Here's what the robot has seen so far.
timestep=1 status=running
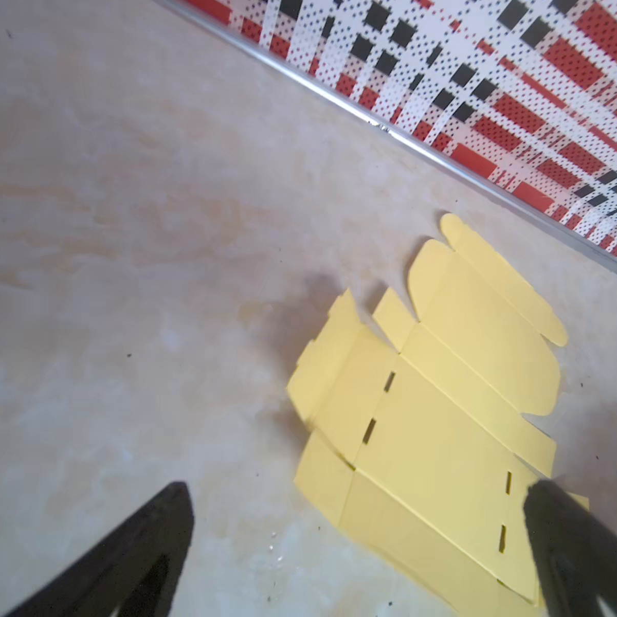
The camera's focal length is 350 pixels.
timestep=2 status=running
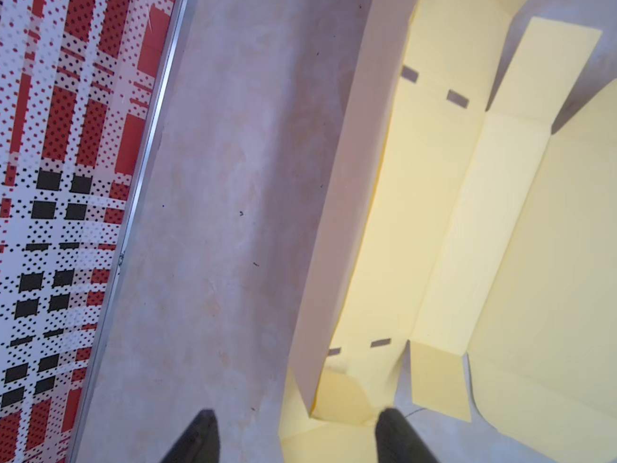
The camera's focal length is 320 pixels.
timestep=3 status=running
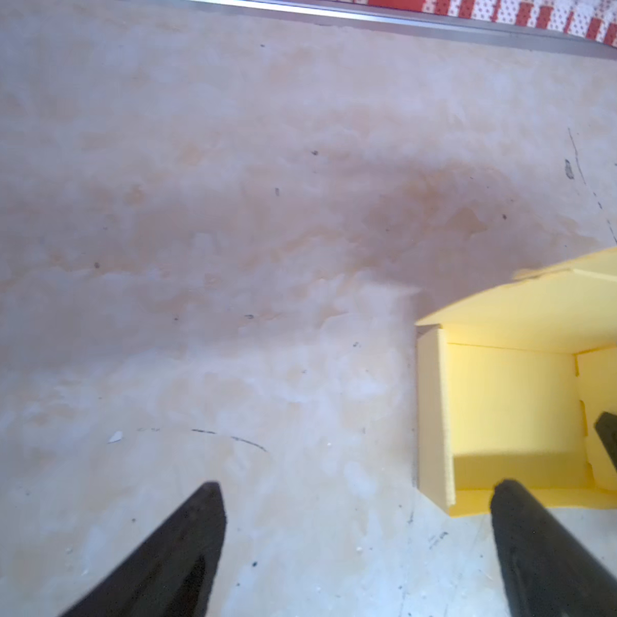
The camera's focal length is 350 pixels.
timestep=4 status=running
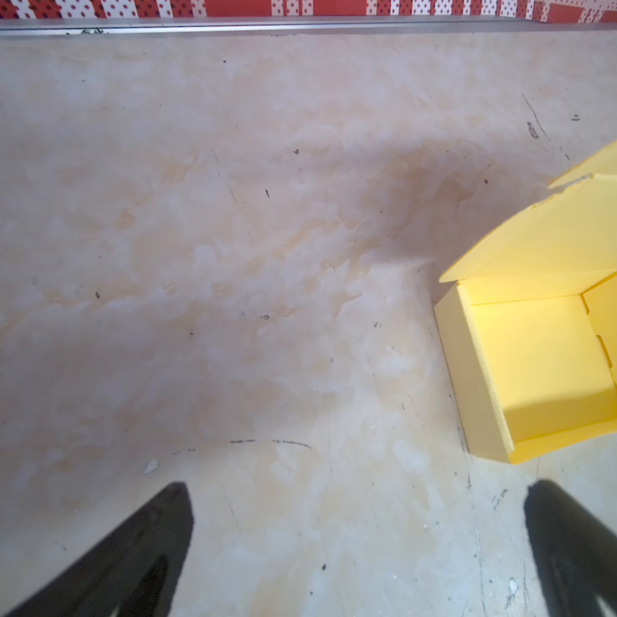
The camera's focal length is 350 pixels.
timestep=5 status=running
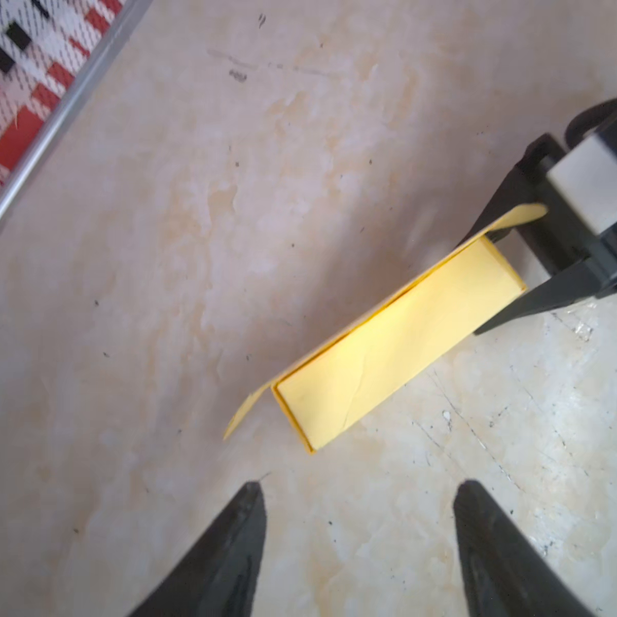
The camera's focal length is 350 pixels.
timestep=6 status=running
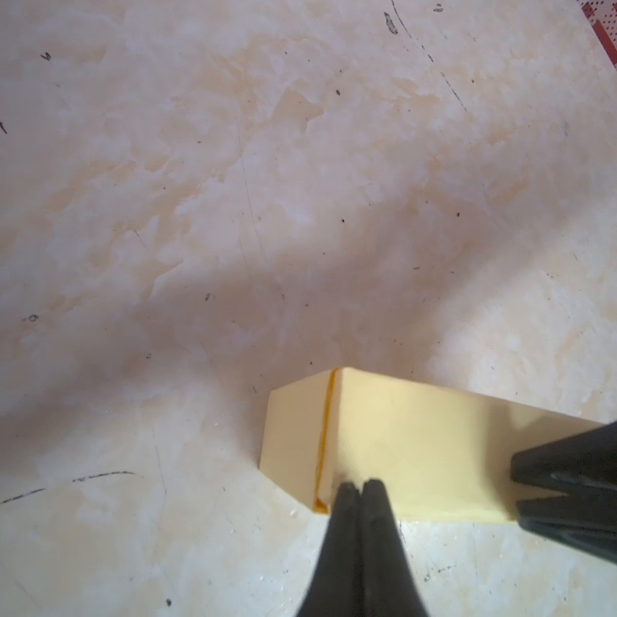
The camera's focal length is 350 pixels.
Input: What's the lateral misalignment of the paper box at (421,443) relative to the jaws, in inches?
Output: right 0.8 in
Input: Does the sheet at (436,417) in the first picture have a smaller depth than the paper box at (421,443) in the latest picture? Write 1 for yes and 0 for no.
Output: 0
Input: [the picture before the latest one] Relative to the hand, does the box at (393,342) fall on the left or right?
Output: right
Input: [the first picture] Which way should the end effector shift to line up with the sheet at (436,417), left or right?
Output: right
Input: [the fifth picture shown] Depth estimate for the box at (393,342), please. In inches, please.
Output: 7.7 in
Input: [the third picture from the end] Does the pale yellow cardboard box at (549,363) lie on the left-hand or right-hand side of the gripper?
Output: right
